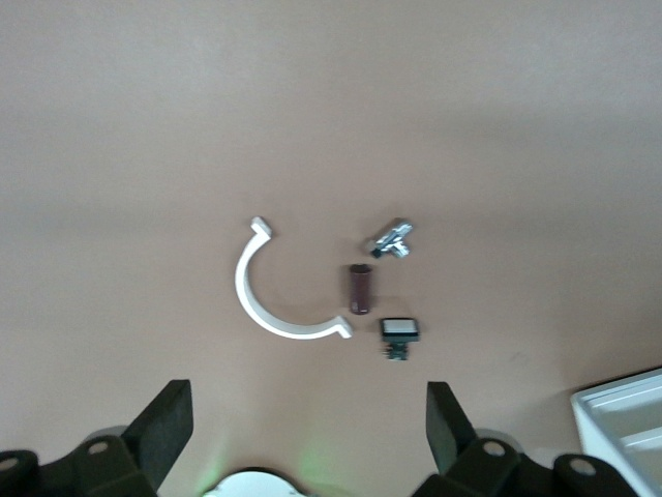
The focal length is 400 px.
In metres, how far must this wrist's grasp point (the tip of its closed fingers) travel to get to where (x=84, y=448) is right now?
0.082

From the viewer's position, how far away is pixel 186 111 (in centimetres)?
45.5

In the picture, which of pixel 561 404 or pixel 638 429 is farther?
pixel 561 404

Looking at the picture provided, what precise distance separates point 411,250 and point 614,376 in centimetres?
37.3

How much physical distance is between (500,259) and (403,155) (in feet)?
0.614

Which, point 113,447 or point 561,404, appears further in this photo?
point 561,404

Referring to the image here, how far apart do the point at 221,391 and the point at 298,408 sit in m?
0.120

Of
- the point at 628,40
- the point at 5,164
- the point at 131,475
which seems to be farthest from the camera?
the point at 5,164

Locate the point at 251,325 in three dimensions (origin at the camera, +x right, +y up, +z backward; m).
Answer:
(-0.116, -0.102, -0.565)

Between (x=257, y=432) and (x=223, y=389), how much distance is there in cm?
9.6

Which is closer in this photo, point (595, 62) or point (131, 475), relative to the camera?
point (131, 475)

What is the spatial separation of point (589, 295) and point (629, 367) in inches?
5.74

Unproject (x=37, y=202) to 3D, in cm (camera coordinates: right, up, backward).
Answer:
(-37.4, 6.4, -50.1)

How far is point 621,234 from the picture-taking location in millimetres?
503

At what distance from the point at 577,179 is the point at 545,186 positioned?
0.124 feet

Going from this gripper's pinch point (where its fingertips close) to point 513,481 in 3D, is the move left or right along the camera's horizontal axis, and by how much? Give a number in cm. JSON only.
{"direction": "right", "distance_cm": 5.3}

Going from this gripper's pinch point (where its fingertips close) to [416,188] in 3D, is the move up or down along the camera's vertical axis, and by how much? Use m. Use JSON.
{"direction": "up", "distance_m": 0.140}

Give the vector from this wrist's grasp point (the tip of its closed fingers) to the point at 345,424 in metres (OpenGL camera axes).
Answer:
(0.029, -0.208, -0.467)

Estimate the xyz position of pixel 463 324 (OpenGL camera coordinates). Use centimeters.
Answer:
(18.0, -10.0, -55.7)

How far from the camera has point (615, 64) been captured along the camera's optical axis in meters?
0.428

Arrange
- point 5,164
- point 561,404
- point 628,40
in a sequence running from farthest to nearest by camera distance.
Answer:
point 561,404
point 5,164
point 628,40

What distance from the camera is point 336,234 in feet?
1.671

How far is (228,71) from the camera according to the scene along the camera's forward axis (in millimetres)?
439

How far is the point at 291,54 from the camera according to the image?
431 mm

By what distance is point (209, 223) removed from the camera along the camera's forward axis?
507mm

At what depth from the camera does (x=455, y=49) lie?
0.425 m

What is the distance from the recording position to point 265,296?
547mm
